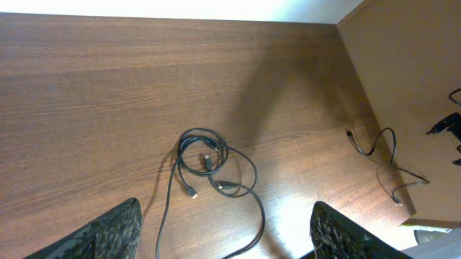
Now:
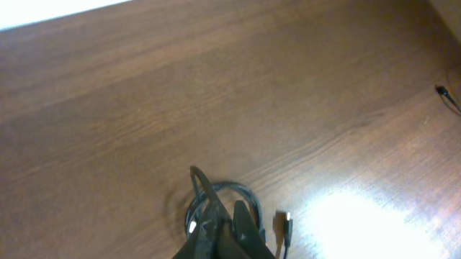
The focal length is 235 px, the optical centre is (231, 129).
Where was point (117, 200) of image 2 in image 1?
[123, 140]
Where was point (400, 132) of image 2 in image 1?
[317, 148]
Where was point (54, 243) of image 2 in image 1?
[77, 155]
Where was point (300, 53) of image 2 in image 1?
[263, 81]
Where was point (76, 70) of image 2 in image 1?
[114, 52]
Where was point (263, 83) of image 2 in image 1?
[235, 93]
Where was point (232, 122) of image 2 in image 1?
[208, 112]
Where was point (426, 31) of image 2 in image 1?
[350, 90]
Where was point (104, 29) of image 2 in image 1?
[138, 32]
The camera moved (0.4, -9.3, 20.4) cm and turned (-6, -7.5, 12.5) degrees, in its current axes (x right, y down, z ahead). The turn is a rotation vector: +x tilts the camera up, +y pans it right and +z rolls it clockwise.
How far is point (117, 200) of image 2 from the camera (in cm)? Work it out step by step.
Same point in image 1: (123, 140)
Lens distortion: small
With the camera's turn undone = (123, 140) rotated by (6, 7.5, -12.5) degrees = (160, 134)
Shift in y = 134 - 200 = -66 px
Pixels from centre = 134 - 129 = 5 px
Depth = (focal length · move down - pixels from centre · move ahead) / shift = (235 · (-9.3) - 5 · 20.4) / (-66) = (-2185.5 - 102) / (-66) = -2287.5 / (-66) = 34.7 cm
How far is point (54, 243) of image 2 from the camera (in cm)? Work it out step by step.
Same point in image 1: (77, 155)
Lens distortion: small
With the camera's turn undone = (77, 155) rotated by (6, 7.5, -12.5) degrees = (125, 156)
Shift in y = 156 - 243 = -87 px
Pixels from centre = 156 - 129 = 27 px
Depth = (focal length · move down - pixels from centre · move ahead) / shift = (235 · (-9.3) - 27 · 20.4) / (-87) = (-2185.5 - 550.8) / (-87) = -2736.3 / (-87) = 31.5 cm
